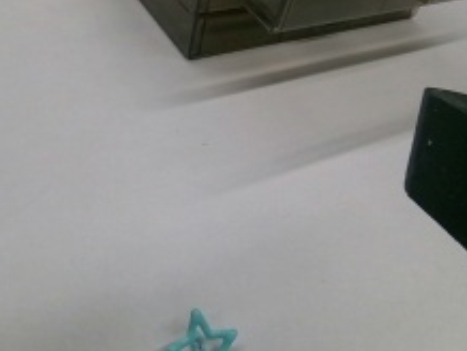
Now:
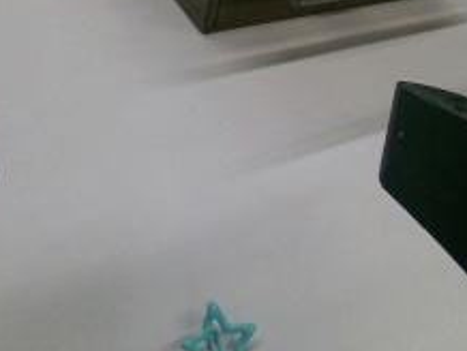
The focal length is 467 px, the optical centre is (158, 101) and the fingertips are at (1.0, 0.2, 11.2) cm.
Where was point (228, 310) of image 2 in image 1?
[211, 317]
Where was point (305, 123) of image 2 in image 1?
[287, 141]
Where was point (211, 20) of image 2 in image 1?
[195, 47]
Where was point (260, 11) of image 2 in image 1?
[243, 38]
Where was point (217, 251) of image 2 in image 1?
[201, 262]
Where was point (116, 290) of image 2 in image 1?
[104, 300]
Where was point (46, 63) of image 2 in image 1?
[35, 90]
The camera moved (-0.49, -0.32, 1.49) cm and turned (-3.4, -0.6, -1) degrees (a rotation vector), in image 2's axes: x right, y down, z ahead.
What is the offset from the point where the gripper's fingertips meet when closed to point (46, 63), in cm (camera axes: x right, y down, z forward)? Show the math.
Same point in image 1: (35, 90)
Lens distortion: small
Corrected for the turn = (35, 90) rotated by (3.4, 0.6, 1) degrees = (40, 60)
Disparity in x = 40 − 46 = -6 px, too small to triangulate
Depth ≈ 28.6 cm
Right of the camera = (x − centre x) × depth / focal length = (46 − 158) × 28.6 / 467 = -6.9 cm
Down from the camera = (y − centre y) × depth / focal length = (63 − 101) × 28.6 / 467 = -2.3 cm
From the fingertips = (right, down, depth) − fingertips = (-6.9, -2.3, 28.6) − (1.0, 0.2, 11.2) = (-7.9, -2.5, 17.4) cm
Between the fingers? no
